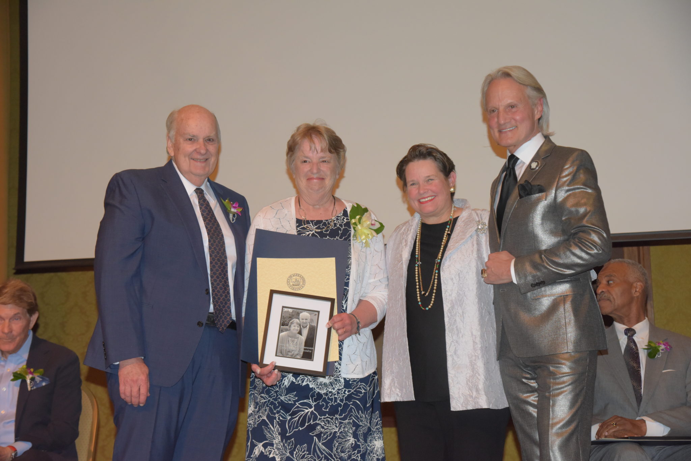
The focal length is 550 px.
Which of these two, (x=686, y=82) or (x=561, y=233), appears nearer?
(x=561, y=233)

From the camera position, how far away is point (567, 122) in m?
3.52

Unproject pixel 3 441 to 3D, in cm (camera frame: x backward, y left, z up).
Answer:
(-311, 194, -120)

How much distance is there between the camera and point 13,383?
10.6 feet

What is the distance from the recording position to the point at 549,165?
2.09 meters

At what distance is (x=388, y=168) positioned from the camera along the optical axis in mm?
3705

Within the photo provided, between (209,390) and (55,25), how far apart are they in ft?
10.9

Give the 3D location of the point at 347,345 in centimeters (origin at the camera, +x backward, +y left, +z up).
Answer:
(-236, -1, -50)

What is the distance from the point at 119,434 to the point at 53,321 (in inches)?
111

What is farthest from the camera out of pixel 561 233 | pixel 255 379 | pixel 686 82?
pixel 686 82

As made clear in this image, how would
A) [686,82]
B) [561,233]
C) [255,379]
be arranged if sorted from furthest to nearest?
[686,82]
[255,379]
[561,233]

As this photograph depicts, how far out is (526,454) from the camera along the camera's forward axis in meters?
2.05

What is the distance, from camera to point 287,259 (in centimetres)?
226

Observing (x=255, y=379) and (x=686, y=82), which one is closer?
(x=255, y=379)

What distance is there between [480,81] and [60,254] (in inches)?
127

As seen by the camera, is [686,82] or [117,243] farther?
[686,82]

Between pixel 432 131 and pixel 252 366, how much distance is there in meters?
2.08

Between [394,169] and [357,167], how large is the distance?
0.26 metres

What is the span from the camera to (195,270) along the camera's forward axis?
2.30 m

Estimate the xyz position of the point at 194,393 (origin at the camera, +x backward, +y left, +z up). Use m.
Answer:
(-2.27, 0.63, -0.68)

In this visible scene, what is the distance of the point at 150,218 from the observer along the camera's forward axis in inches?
89.8

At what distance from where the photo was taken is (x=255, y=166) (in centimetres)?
386

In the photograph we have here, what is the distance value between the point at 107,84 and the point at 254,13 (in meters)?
1.22
